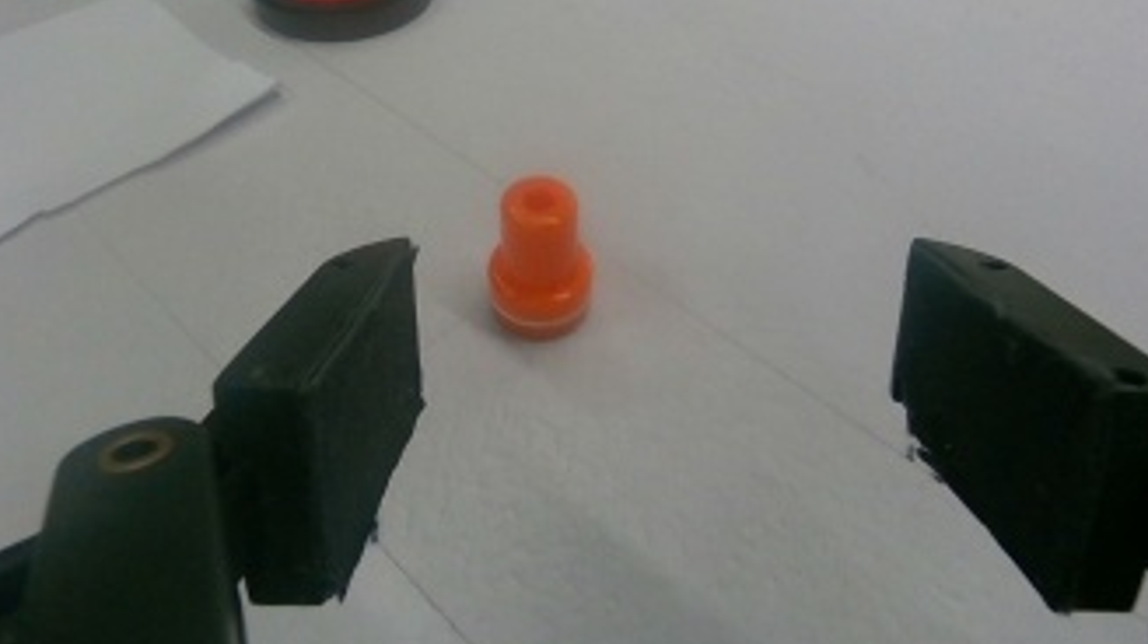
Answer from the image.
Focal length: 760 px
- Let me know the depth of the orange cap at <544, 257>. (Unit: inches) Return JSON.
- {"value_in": 6.9}
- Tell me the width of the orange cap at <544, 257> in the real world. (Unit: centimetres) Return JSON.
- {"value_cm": 2.4}
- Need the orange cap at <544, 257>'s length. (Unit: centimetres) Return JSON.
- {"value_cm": 3.9}
